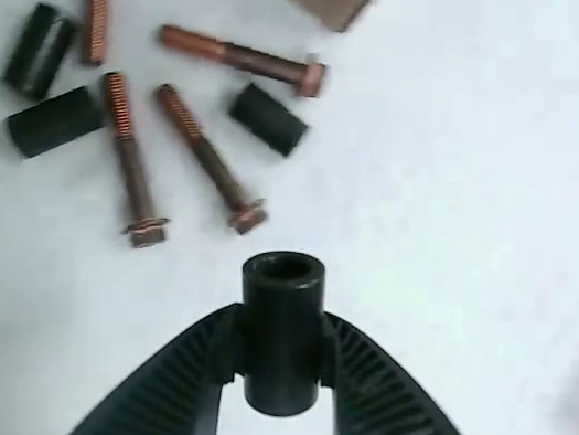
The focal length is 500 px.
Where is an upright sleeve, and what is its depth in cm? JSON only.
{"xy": [283, 292], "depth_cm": 12.2}
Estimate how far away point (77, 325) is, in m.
0.218
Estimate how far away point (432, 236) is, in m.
0.244
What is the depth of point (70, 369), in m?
0.218
